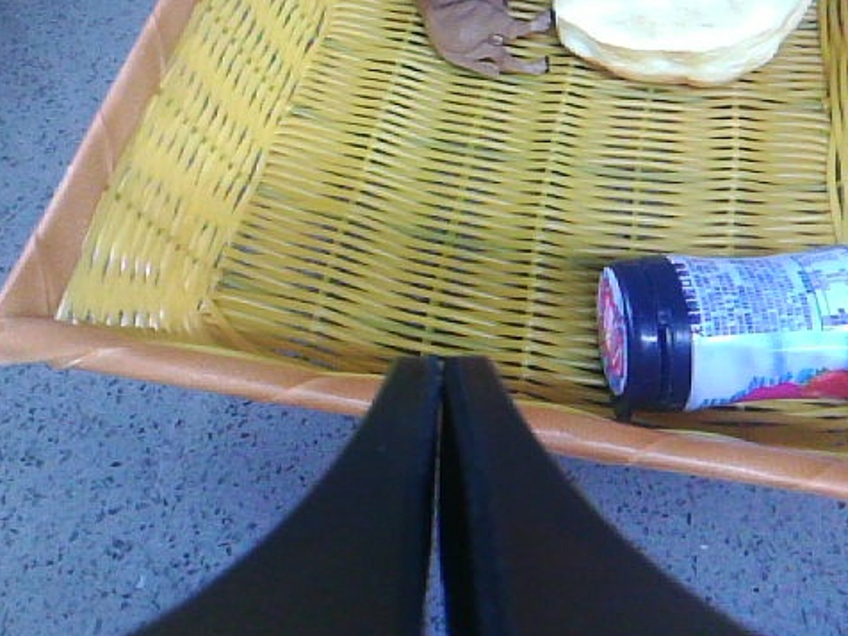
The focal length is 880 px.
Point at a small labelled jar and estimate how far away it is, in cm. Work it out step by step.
Pixel: (701, 334)
Edge pixels: (742, 259), (753, 399)
Size in the image = √((753 - 742)² + (399 - 259)²) = 140 px
Physical size ≈ 4.2 cm
Distance = focal length × physical size / size in the image = 880 × 4.2 / 140 = 26.4 cm
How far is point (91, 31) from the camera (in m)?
0.388
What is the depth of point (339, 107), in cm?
35.2
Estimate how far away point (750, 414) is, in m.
0.274
